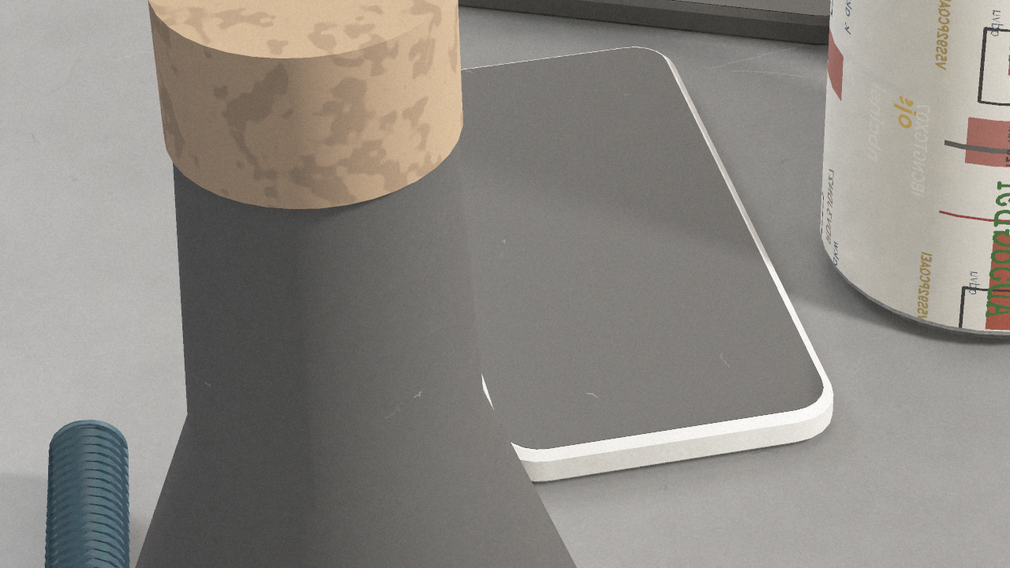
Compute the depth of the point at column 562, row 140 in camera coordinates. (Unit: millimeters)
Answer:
657 mm
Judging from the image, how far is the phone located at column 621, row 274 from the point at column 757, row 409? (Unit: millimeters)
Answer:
54 mm
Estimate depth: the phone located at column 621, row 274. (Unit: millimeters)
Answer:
614 mm
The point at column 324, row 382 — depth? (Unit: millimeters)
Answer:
288 mm
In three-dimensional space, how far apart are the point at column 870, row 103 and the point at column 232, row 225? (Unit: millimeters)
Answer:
323 mm
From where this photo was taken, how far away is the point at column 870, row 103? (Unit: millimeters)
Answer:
585 mm
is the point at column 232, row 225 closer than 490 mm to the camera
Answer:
yes
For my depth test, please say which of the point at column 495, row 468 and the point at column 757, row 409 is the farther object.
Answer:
the point at column 757, row 409
